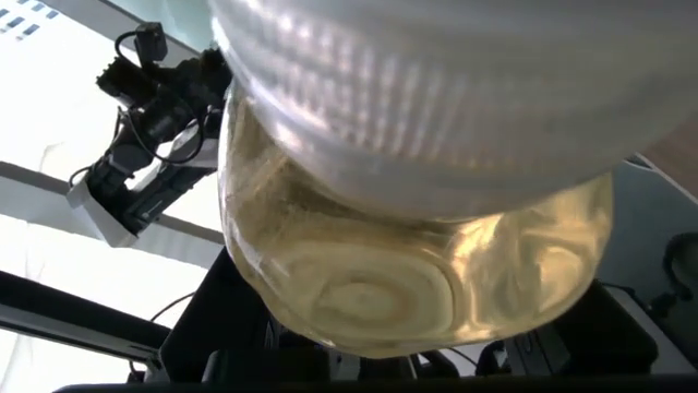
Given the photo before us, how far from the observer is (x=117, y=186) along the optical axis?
669mm

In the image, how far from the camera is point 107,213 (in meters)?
0.685

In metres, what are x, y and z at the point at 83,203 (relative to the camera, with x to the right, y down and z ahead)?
(-0.471, 0.015, 0.633)

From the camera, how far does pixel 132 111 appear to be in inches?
22.80

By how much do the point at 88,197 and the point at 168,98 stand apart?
260 mm

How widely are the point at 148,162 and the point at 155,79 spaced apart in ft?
0.491

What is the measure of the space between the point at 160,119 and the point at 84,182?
9.19 inches

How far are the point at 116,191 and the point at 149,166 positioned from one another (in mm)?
86

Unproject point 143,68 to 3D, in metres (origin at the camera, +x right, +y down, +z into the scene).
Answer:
(-0.315, -0.198, 0.549)

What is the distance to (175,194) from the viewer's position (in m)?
0.669

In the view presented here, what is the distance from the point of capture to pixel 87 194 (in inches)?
25.62

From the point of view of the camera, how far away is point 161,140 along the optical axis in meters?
0.598

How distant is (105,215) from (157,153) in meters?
0.177

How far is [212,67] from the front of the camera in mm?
552

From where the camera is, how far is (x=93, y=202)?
648 mm

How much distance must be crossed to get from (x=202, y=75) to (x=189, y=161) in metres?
0.153

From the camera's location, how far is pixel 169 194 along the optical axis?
2.197 ft

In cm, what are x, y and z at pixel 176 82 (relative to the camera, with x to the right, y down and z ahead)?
(-26.8, -17.9, 55.9)
